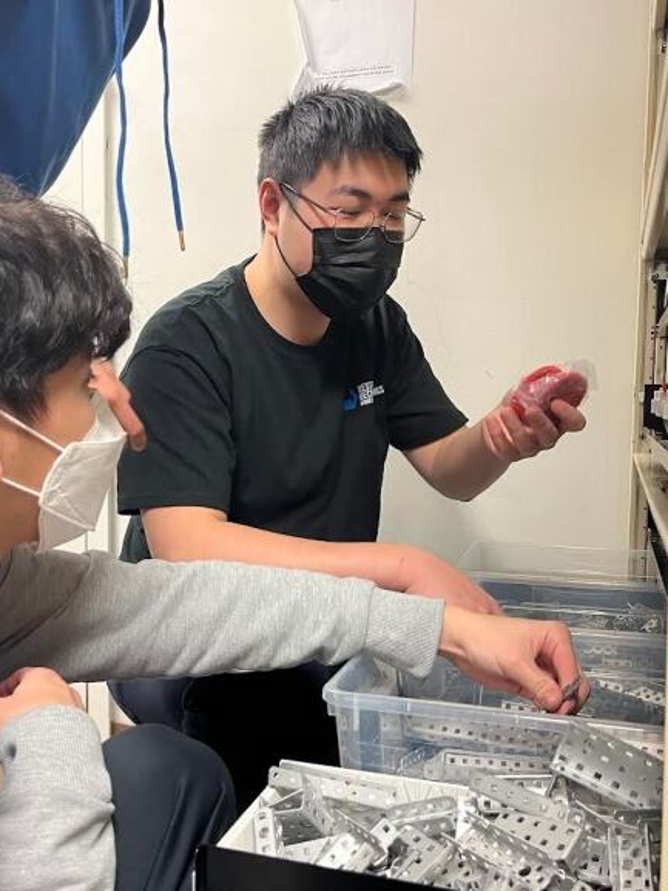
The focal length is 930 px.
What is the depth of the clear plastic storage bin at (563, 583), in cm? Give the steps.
Endpoints: (464, 569), (660, 581)
Actual size: about 28.0 cm
Apparent size = sqrt((660 - 464)^2 + (581 - 569)^2) = 196 px
Depth = focal length * actual size / apparent size = 930 * 28.0 / 196 = 132.9 cm
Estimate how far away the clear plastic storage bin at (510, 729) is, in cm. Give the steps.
Endpoints: (329, 714), (662, 733)
Actual size: about 29.7 cm
Apparent size = sqrt((662 - 329)^2 + (733 - 714)^2) = 334 px
Depth = focal length * actual size / apparent size = 930 * 29.7 / 334 = 82.7 cm
